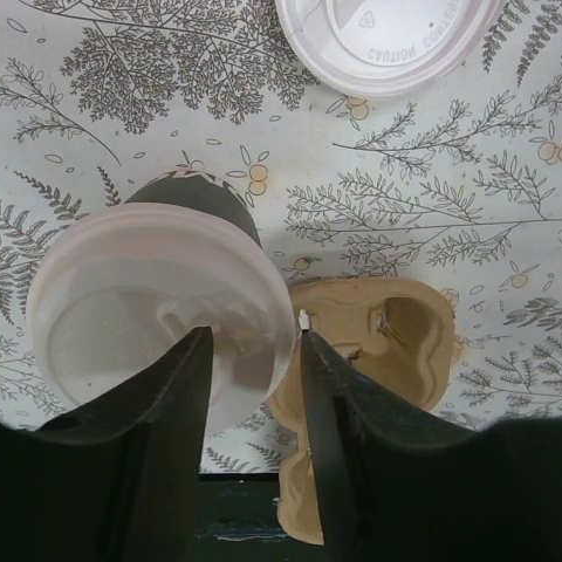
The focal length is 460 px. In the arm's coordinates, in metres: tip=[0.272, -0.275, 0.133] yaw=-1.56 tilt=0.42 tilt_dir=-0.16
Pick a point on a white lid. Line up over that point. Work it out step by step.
White lid: pixel (141, 274)
Going straight down, the gripper lands at: (255, 340)
Gap right in the picture ~ -0.034 m
Gap up in the picture ~ 0.026 m
Picture right, in the arm's axes = (cos(yaw), sin(yaw)) = (cos(-1.56), sin(-1.56)) = (0.011, -1.000)
Picture up, in the arm's axes = (-sin(yaw), cos(yaw)) = (1.000, 0.011)
Move = gap right * picture right + gap up * picture up = -0.034 * (0.011, -1.000) + 0.026 * (1.000, 0.011) = (0.026, 0.034) m
Goal = tip + move = (0.272, -0.275) + (0.026, 0.034) = (0.298, -0.241) m
Distance to move = sqrt(0.026**2 + 0.034**2) = 0.043 m
Lined up to begin with (within 0.02 m)? 0.043 >= 0.02, so no
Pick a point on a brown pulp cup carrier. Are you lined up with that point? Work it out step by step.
Brown pulp cup carrier: pixel (390, 324)
Going straight down, the gripper lands at: (255, 340)
Gap right in the picture ~ 0.084 m
Gap up in the picture ~ -0.059 m, ignoring height (the point only appears above the landing spot because of the viewpoint)
Picture right, in the arm's axes = (cos(yaw), sin(yaw)) = (cos(-1.56), sin(-1.56)) = (0.011, -1.000)
Picture up, in the arm's axes = (-sin(yaw), cos(yaw)) = (1.000, 0.011)
Move = gap right * picture right + gap up * picture up = 0.084 * (0.011, -1.000) + (-0.059) * (1.000, 0.011) = (-0.058, -0.085) m
Goal = tip + move = (0.272, -0.275) + (-0.058, -0.085) = (0.214, -0.360) m
Distance to move = sqrt((-0.058)**2 + (-0.085)**2) = 0.103 m
Lined up (within 0.02 m)? 0.103 >= 0.02, so no
